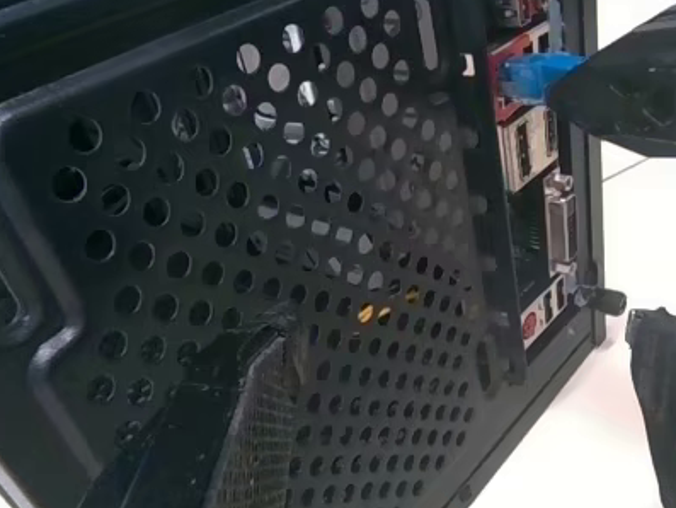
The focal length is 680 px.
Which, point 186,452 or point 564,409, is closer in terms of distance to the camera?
point 186,452

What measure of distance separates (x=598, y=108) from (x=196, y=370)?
0.105 m

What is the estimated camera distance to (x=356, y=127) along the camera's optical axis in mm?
138

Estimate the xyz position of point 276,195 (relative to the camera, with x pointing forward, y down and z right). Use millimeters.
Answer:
(127, -11, -11)

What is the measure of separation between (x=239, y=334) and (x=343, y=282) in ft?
0.145

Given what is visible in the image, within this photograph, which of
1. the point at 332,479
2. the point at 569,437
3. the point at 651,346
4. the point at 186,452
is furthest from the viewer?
the point at 569,437

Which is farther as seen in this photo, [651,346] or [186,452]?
[651,346]

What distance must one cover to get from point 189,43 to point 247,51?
0.035 feet

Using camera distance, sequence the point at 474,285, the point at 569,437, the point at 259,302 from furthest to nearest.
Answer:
1. the point at 569,437
2. the point at 474,285
3. the point at 259,302

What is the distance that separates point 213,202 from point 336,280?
0.036 m

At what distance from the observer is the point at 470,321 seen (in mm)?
185

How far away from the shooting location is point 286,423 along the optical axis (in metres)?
0.106

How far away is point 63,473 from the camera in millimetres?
110

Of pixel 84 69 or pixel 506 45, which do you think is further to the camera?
pixel 506 45

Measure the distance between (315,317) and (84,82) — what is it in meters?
0.064

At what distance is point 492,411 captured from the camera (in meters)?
0.207

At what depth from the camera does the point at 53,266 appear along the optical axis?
0.102 meters

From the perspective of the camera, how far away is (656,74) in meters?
0.126

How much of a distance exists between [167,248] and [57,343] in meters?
0.022

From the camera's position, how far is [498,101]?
0.577ft

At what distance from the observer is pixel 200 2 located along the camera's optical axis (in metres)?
0.111

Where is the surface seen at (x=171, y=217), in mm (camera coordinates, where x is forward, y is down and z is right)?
(113, -6, -27)

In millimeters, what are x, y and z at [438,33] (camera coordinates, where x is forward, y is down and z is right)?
(151, -50, 23)
